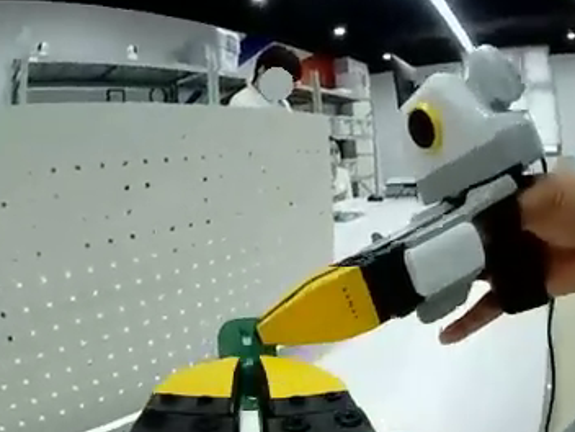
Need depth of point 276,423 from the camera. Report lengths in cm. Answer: About 6.8 centimeters.
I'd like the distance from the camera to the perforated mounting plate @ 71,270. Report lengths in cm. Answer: I'd say 28.6 centimeters.
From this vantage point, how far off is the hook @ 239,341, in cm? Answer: The hook @ 239,341 sits about 13.2 centimeters away.
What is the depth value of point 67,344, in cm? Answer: That's 28.4 centimeters.
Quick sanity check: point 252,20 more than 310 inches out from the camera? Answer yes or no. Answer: No.
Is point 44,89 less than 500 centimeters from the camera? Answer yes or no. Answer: Yes.
